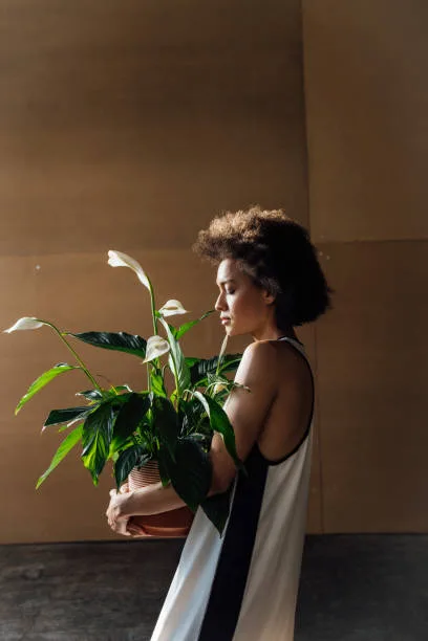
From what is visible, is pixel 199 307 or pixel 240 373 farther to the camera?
pixel 199 307

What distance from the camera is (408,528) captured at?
3.75 m

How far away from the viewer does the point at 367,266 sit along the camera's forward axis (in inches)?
149

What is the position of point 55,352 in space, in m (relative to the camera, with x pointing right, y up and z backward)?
(-0.85, -0.17, -3.85)

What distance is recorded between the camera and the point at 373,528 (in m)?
3.75

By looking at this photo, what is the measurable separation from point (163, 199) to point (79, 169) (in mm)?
484

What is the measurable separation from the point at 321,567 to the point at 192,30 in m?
2.87

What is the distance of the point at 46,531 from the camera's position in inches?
150

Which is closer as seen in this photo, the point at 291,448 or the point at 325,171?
the point at 291,448

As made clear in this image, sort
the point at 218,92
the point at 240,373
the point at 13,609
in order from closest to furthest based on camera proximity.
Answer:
the point at 240,373
the point at 13,609
the point at 218,92

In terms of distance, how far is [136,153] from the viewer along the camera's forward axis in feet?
12.7

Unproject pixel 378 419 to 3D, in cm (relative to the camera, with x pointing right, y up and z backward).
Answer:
(86, -52, -376)

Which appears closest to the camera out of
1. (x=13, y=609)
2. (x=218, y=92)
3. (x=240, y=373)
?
(x=240, y=373)

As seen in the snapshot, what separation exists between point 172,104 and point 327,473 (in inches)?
84.1

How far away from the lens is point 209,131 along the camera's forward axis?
385cm

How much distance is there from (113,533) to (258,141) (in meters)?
2.23

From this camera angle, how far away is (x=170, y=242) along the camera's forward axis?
3852 millimetres

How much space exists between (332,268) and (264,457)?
7.77 ft

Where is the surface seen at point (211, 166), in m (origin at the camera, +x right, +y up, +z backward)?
(-0.01, 0.83, -3.86)

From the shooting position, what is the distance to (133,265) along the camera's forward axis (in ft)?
5.44

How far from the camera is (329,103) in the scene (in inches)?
149

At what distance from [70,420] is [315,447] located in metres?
2.39

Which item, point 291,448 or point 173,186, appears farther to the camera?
point 173,186
